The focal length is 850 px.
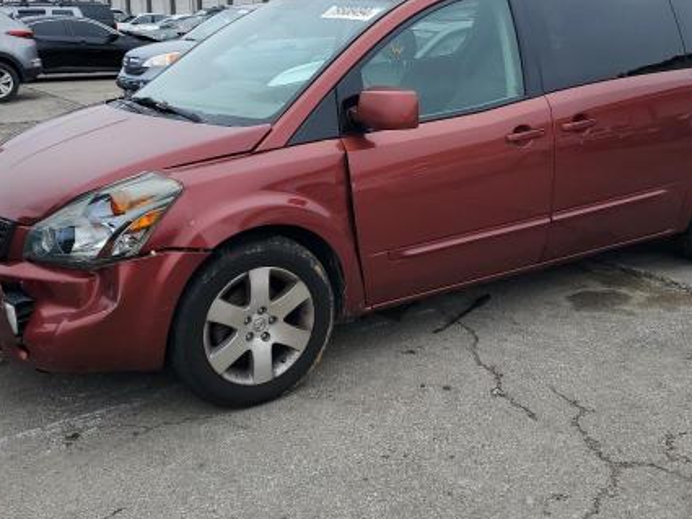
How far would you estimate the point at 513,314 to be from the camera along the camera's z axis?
443 centimetres

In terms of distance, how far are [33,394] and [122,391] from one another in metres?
0.37

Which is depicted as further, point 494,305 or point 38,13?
point 38,13

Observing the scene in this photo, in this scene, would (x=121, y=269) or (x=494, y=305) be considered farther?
(x=494, y=305)

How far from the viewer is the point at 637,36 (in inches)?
176

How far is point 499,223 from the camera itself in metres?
4.02

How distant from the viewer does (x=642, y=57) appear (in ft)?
14.7

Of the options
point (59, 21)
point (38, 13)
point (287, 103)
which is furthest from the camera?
point (38, 13)

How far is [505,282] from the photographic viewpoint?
4.90m

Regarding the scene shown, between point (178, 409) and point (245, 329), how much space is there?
0.46 meters

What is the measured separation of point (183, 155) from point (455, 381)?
1.49m

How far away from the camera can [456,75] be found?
12.8 feet

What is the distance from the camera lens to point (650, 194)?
15.1ft

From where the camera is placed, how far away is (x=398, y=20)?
3727mm

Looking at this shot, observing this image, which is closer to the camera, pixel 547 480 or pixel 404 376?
pixel 547 480

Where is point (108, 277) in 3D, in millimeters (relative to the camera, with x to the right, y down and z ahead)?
(-867, 64, 3146)

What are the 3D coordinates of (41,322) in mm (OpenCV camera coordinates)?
(-1121, 233, 3188)

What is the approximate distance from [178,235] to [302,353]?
2.47 ft

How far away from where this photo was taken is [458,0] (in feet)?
12.8

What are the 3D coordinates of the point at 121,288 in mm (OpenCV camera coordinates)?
(-818, 106, 3140)

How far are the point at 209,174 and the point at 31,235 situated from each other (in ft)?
2.27

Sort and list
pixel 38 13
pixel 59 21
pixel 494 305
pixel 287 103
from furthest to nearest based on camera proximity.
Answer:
pixel 38 13 > pixel 59 21 > pixel 494 305 > pixel 287 103

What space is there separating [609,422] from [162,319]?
177cm
